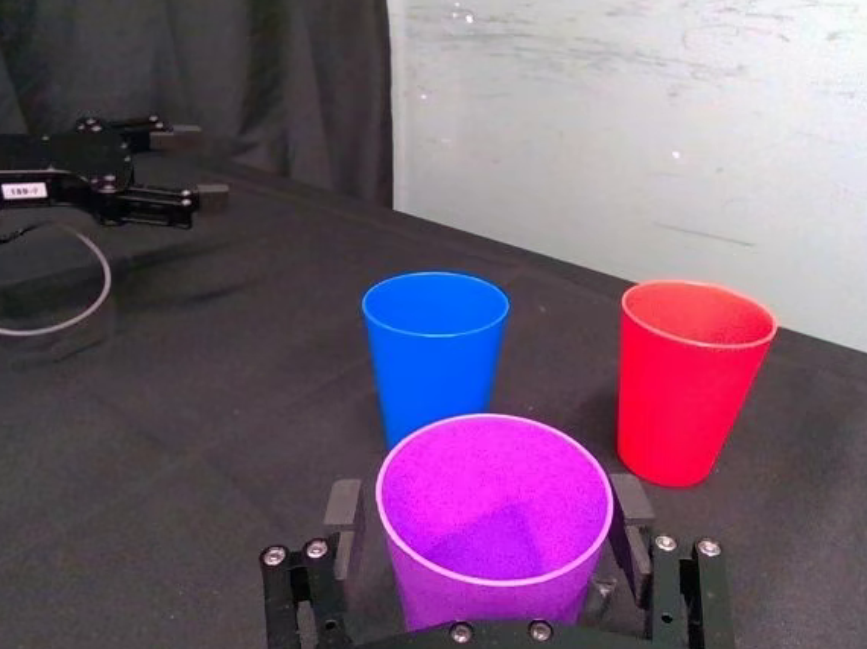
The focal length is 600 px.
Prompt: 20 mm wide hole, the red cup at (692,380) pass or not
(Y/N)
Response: N.

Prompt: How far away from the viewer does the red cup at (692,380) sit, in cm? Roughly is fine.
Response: 24 cm.

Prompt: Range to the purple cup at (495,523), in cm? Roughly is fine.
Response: 19 cm.

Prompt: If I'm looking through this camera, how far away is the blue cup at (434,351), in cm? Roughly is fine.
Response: 24 cm.

